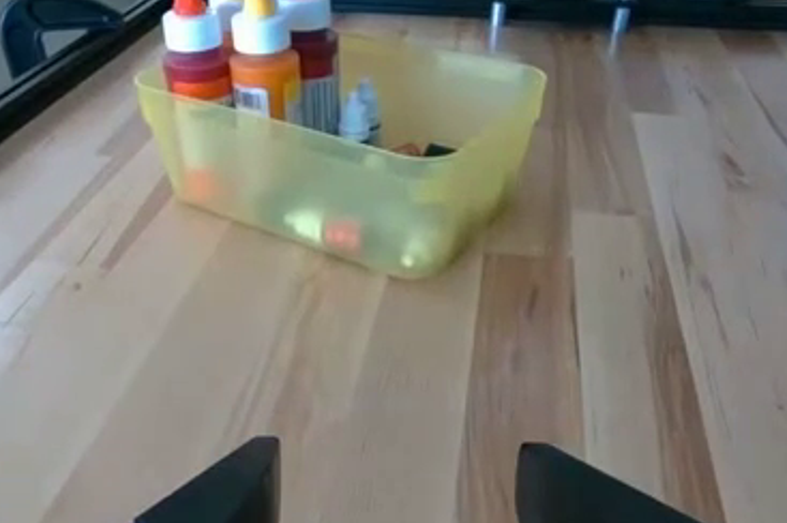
<question>Tool tip moves 91 mm along its heading. Still short of the yellow tray located at x=382, y=208 afterwards?</question>
<answer>yes</answer>
<question>What lateral offset separates the red-capped bottle located at x=307, y=7 from the gripper's fingertips?</question>
<answer>left 32 mm</answer>
<question>Along the viewing direction, how far away is the red-capped bottle located at x=307, y=7?</question>
<answer>349 mm</answer>
<question>Vertically, in the gripper's view, how far is the yellow tray located at x=382, y=208 from the jaws' center line?</question>
<answer>up 11 mm</answer>
